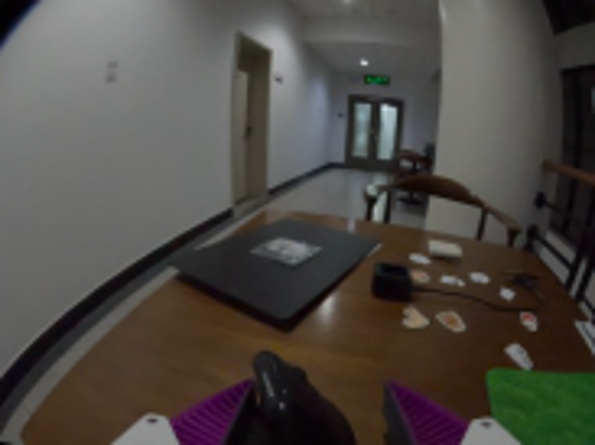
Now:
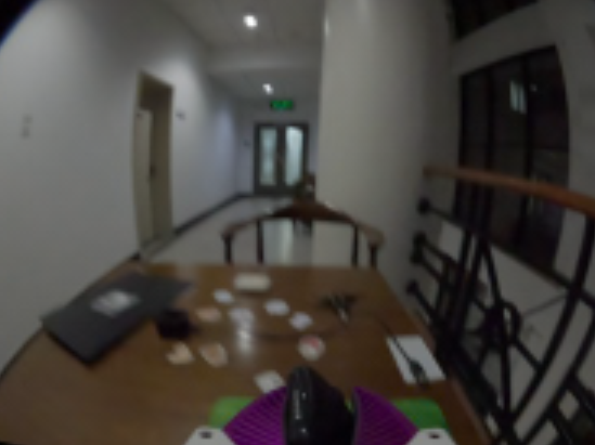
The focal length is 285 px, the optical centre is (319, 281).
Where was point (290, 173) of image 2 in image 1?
[384, 149]
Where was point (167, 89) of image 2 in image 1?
[265, 52]
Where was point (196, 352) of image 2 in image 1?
[432, 317]
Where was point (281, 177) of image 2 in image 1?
[374, 151]
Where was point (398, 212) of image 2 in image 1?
[518, 202]
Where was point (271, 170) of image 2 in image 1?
[364, 143]
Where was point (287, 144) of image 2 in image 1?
[382, 119]
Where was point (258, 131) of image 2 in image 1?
[352, 104]
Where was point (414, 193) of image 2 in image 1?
[532, 186]
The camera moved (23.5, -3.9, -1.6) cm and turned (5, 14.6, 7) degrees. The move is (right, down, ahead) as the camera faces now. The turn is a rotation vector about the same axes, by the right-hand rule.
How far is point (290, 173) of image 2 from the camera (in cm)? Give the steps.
Same point in image 1: (384, 149)
Lens distortion: too large to triangulate
Depth by eye ≈ 624.6 cm
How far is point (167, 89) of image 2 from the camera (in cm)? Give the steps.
Same point in image 1: (265, 52)
Lens distortion: too large to triangulate
Depth by eye ≈ 241.1 cm
